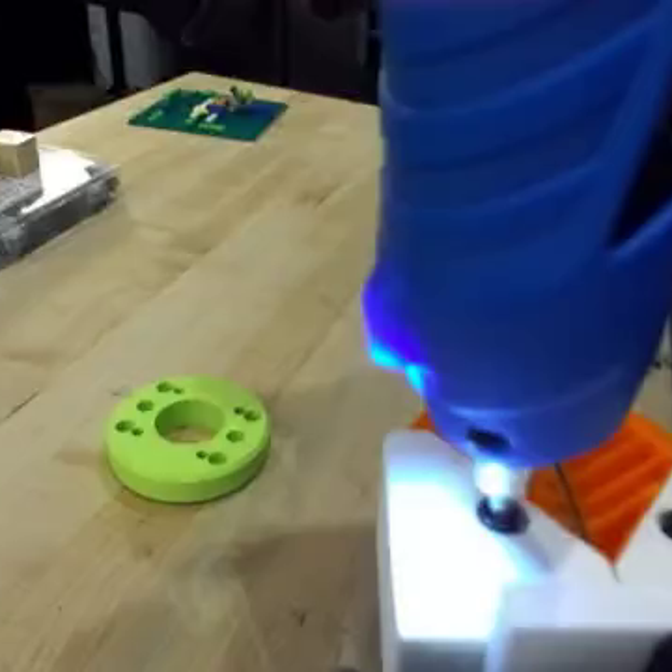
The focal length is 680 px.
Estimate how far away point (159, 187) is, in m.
0.688
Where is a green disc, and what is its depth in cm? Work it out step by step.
Location: (187, 428)
Edge pixels: (105, 439), (267, 439)
Size in the image = 267 - 105 = 162 px
Real size ~ 8.6 cm
Distance = focal length * real size / size in the image = 680 * 8.6 / 162 = 36.1 cm
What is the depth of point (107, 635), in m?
0.292
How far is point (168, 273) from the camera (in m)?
0.549
